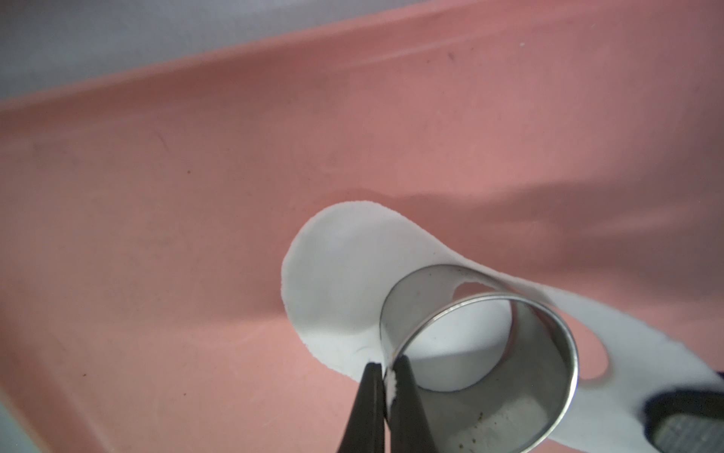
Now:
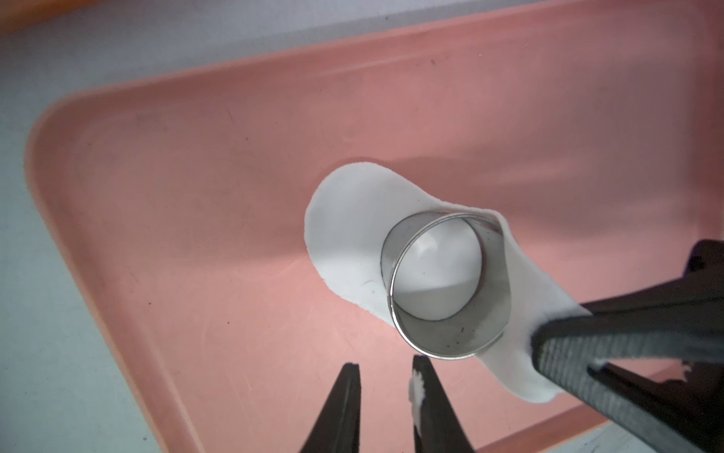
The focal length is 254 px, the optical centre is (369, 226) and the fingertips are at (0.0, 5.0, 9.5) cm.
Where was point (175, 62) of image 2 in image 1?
[78, 66]
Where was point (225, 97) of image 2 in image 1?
[154, 115]
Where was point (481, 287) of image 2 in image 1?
[509, 356]
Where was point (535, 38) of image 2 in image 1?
[606, 15]
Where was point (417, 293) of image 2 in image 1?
[425, 360]
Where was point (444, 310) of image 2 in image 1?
[457, 379]
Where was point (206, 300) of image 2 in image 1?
[154, 370]
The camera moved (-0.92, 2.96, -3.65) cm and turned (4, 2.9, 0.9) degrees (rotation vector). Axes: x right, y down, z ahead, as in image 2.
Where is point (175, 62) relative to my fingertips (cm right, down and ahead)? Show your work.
In image 1: (78, 66)
Lens distortion: small
Without the rotation = (78, 66) rotated by (-4, -2.9, -0.9) degrees = (57, 86)
Shift in x = 57 - 175 = -118 px
Pixels from centre = 57 - 369 = -312 px
Depth = (focal length * move right - pixels from centre * move ahead) / shift = (254 * (-0.92) - (-312) * (-3.65)) / (-118) = (-233.68 - 1138.8) / (-118) = -1372.48 / (-118) = 11.6 cm
Right of the camera: about -8.9 cm
Down from the camera: about -7.0 cm
Offset = (right, down, depth) - fingertips = (-8.9, -7.0, 11.6) - (0.0, 5.0, 9.5) = (-8.9, -12.0, 2.1) cm
Between the fingers? no
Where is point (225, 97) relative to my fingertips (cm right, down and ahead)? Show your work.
In image 1: (154, 115)
Lens distortion: small
Without the rotation = (154, 115) rotated by (-4, -2.9, -0.9) degrees = (136, 135)
Shift in x = 136 - 225 = -89 px
Pixels from centre = 136 - 369 = -233 px
Depth = (focal length * move right - pixels from centre * move ahead) / shift = (254 * (-0.92) - (-233) * (-3.65)) / (-89) = (-233.68 - 850.45) / (-89) = -1084.13 / (-89) = 12.2 cm
Right of the camera: about -7.0 cm
Down from the camera: about -5.8 cm
Offset = (right, down, depth) - fingertips = (-7.0, -5.8, 12.2) - (0.0, 5.0, 9.5) = (-7.0, -10.8, 2.7) cm
Between the fingers? no
